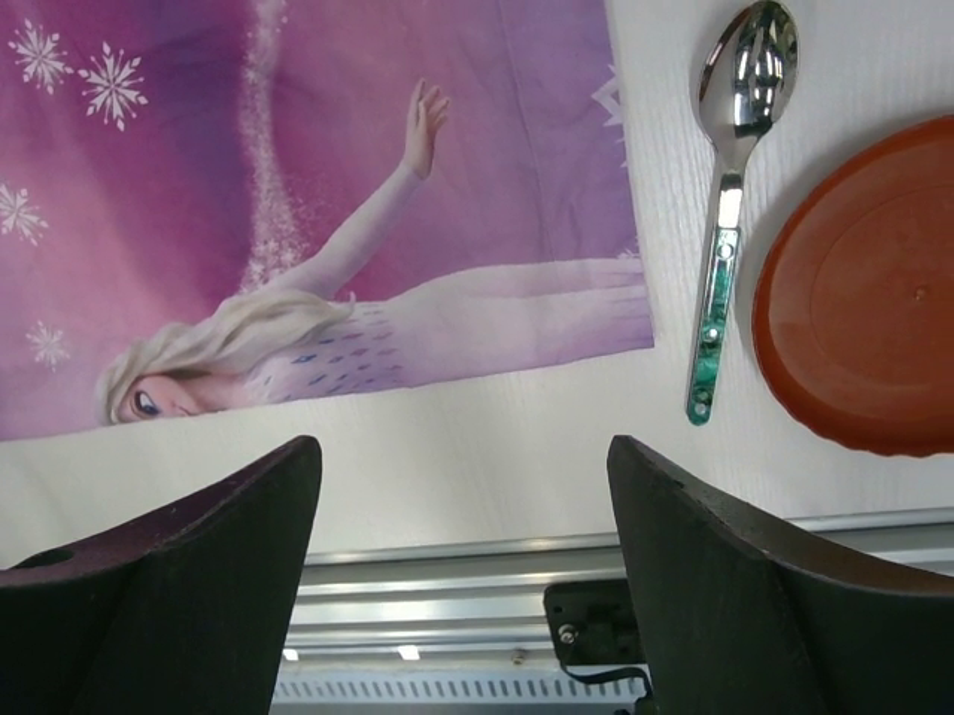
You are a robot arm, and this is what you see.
The gripper is, relative to the spoon handle at <726, 192> in this image, on the left.
Horizontal side of the fingertips where the orange plate at <853, 313> appears: right
The spoon handle at <726, 192> is the target; the vertical direction the orange plate at <853, 313> needs to travel in the image is up.
